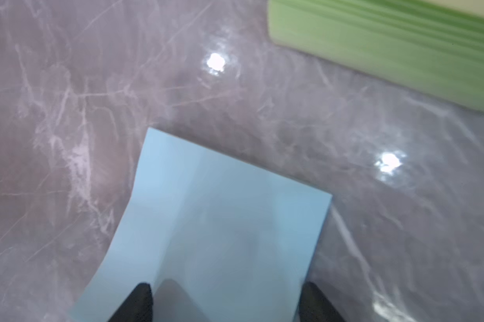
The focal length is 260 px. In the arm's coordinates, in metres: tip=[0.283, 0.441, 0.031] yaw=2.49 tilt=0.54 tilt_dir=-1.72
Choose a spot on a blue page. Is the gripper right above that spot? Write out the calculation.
Blue page: pixel (215, 210)
Going straight down, the gripper lands at: (237, 278)
Error right in the picture ~ -0.008 m
Error up in the picture ~ 0.028 m
Picture right, in the arm's axes = (cos(yaw), sin(yaw)) = (cos(2.49), sin(2.49)) = (-0.795, 0.606)
Picture up, in the arm's axes = (-sin(yaw), cos(yaw)) = (-0.606, -0.795)
Move = error right * picture right + error up * picture up = -0.008 * (-0.795, 0.606) + 0.028 * (-0.606, -0.795) = (-0.011, -0.027) m
Goal = tip + move = (0.283, 0.441) + (-0.011, -0.027) = (0.272, 0.414) m
Length of the move = sqrt((-0.011)**2 + (-0.027)**2) = 0.029 m
Lined up (within 0.02 m)? 0.029 >= 0.02, so no
